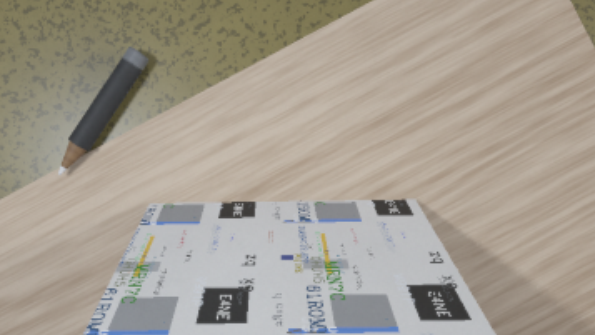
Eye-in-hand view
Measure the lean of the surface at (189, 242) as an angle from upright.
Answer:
24°
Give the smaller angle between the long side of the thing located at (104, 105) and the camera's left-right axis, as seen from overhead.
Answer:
56°
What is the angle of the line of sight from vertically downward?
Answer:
3°
